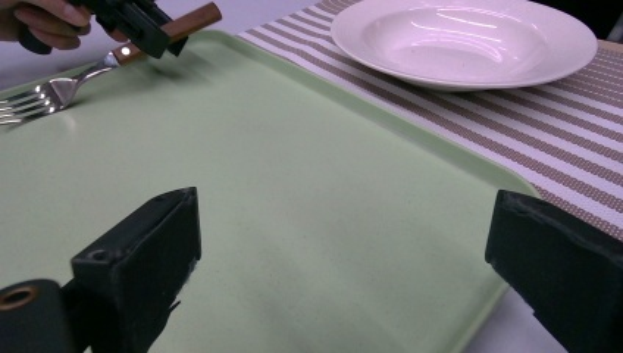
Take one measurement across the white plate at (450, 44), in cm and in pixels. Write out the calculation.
True size ≈ 19.4 cm
Opposite edges: (337, 45), (597, 45)
Apparent size = 597 − 337 = 260 px
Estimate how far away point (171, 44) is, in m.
0.29
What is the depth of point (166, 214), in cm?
7.0
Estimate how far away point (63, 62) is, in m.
0.35
